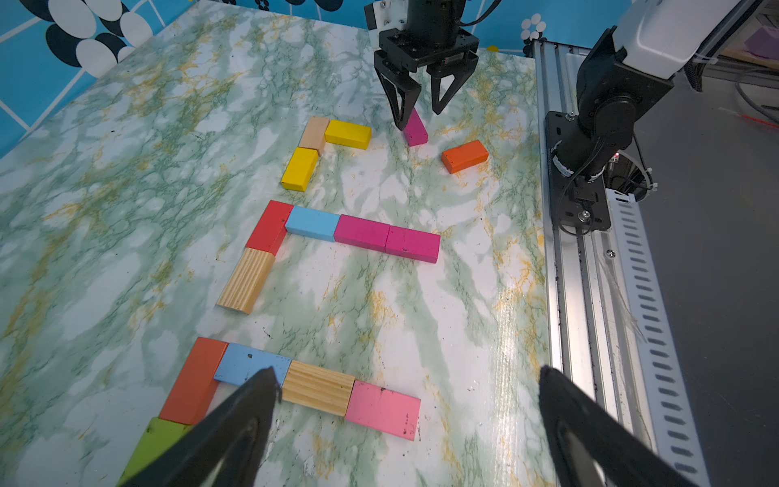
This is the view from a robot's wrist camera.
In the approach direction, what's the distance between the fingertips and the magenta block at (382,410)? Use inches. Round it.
Close to 3 in.
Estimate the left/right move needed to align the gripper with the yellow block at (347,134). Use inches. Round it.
About 3 in left.
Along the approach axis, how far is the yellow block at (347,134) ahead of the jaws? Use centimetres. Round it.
About 34 cm.
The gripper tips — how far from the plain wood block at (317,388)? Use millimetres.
The plain wood block at (317,388) is 180 mm away.
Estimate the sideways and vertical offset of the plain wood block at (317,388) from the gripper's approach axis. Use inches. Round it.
The sideways and vertical offset from the gripper's axis to the plain wood block at (317,388) is 3 in left and 5 in down.
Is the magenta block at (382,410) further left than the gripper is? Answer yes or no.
Yes
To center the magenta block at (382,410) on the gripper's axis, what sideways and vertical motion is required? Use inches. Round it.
In the gripper's frame, pointing the fingers straight at the magenta block at (382,410) calls for a shift of 1 in left and 6 in down.
